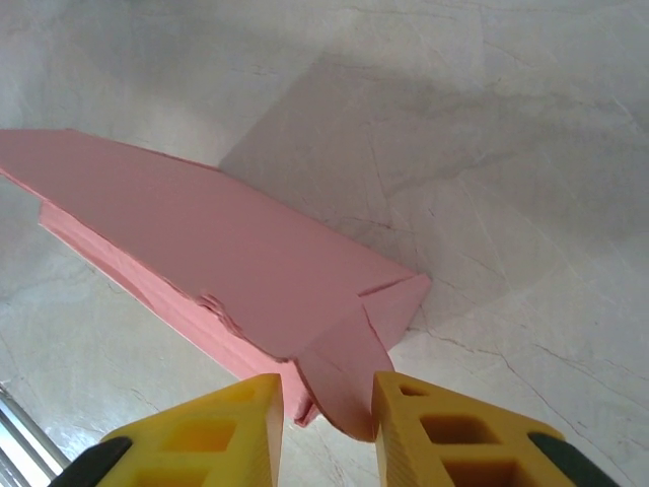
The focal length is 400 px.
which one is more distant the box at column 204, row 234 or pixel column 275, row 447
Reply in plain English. Measured from the camera, the farther of the box at column 204, row 234 and pixel column 275, row 447 is the box at column 204, row 234.
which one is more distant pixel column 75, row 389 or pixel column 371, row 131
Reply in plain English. Measured from the camera, the farther of pixel column 75, row 389 and pixel column 371, row 131 is pixel column 75, row 389.
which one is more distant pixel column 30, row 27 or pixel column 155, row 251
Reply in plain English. Measured from the camera, the farther of pixel column 30, row 27 and pixel column 155, row 251 is pixel column 30, row 27.
